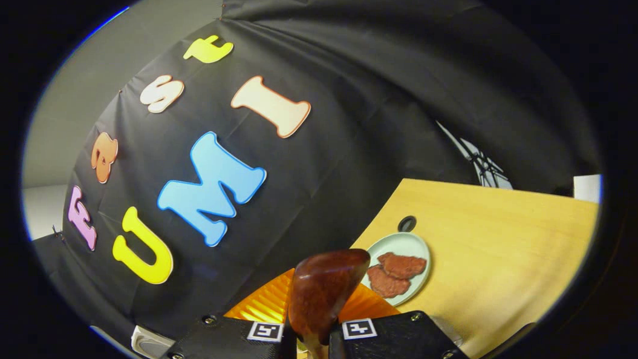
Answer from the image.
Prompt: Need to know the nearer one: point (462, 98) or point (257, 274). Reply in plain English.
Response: Weighing point (462, 98) against point (257, 274) for camera distance, the nearer is point (462, 98).

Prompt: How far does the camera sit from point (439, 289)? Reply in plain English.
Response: The z-distance from the camera to point (439, 289) is 9.2 inches.

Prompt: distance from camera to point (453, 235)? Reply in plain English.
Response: From where the picture was taken, point (453, 235) is about 11.6 inches away.

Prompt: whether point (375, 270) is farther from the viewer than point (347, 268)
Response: yep

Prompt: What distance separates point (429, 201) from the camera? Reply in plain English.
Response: Point (429, 201) has a depth from the camera of 16.6 inches.

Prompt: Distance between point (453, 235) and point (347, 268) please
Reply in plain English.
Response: Point (453, 235) and point (347, 268) are 13.8 inches apart.

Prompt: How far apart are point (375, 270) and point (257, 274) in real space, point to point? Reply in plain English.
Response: From point (375, 270) to point (257, 274) it is 16.6 inches.

